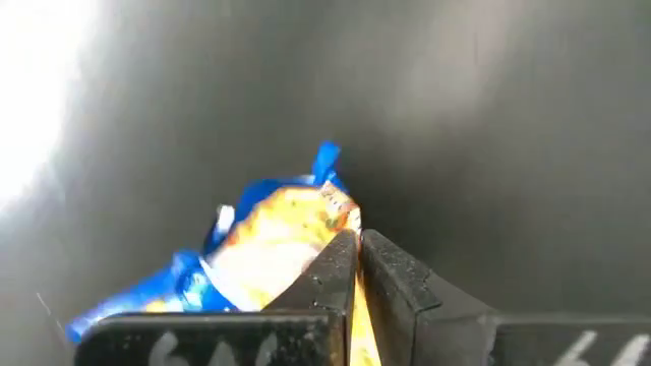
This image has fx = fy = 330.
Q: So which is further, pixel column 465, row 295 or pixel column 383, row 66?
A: pixel column 383, row 66
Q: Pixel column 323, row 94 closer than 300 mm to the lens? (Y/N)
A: Y
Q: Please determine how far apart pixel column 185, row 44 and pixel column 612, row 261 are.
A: 181 mm
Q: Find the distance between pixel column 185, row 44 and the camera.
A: 127 mm
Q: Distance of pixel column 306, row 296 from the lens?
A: 64 mm
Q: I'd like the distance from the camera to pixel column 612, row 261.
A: 121 mm
